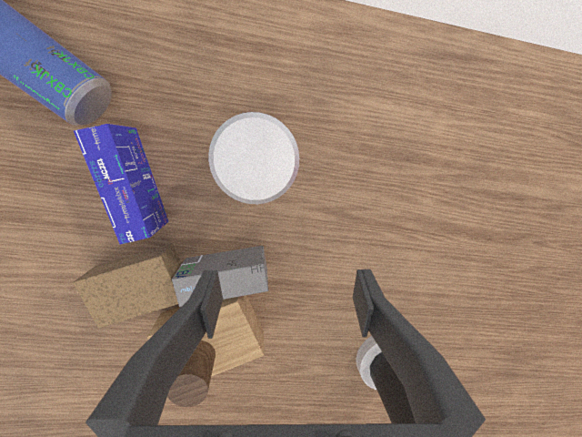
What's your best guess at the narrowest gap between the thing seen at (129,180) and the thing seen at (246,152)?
Approx. 3.3 in

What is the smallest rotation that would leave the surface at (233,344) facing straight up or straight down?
Approx. 0 deg

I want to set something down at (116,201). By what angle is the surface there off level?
Approx. 0 deg

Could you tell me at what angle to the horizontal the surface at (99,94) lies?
Approx. 90 deg

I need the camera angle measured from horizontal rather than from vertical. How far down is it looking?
Approx. 74 deg

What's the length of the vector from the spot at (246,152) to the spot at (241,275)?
Approx. 5.6 in

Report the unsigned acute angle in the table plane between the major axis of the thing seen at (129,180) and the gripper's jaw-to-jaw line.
Approx. 78 deg

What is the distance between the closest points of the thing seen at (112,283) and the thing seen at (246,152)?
Approx. 4.4 in

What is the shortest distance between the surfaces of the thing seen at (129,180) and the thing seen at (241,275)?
Approx. 1.9 in

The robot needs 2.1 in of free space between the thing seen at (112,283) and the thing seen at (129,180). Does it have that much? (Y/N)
N

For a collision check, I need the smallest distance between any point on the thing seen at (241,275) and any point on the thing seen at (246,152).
Approx. 3.0 in

